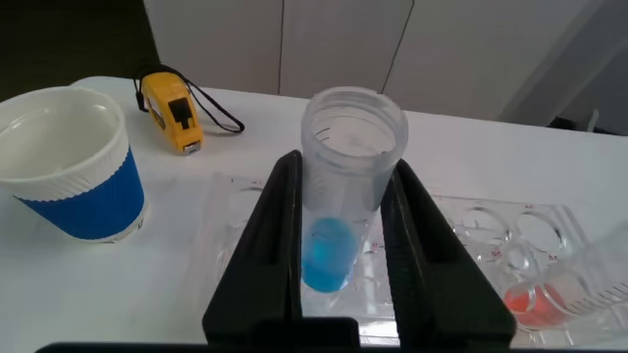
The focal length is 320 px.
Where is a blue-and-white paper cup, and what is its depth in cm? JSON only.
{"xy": [69, 171], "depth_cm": 16.5}
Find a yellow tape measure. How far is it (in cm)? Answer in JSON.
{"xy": [164, 89], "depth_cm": 26.4}
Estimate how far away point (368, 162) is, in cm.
9.2
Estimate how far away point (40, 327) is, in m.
0.197
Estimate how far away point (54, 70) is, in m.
1.502
